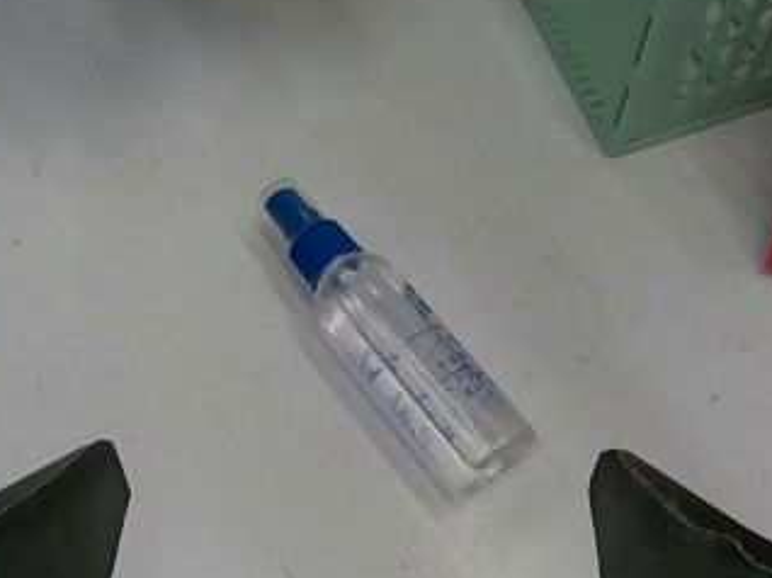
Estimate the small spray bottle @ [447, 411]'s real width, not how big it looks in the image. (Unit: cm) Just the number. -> 3.7
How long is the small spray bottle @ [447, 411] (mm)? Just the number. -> 133
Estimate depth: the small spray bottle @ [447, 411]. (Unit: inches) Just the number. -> 12.6
